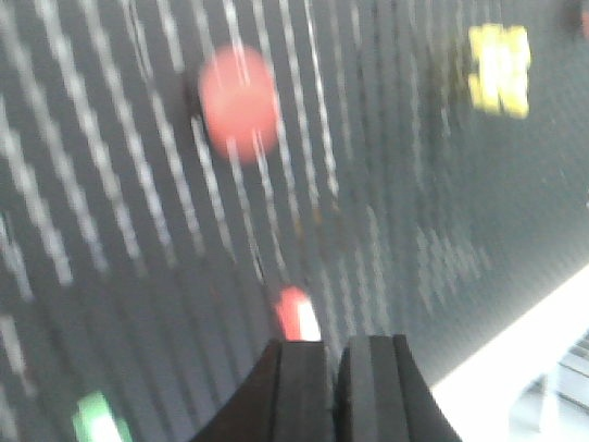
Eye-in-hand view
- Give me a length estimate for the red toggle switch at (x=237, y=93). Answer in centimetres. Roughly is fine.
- 6 centimetres
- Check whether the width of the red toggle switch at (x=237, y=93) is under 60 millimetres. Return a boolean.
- True
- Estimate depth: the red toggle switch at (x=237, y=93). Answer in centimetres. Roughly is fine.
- 25 centimetres
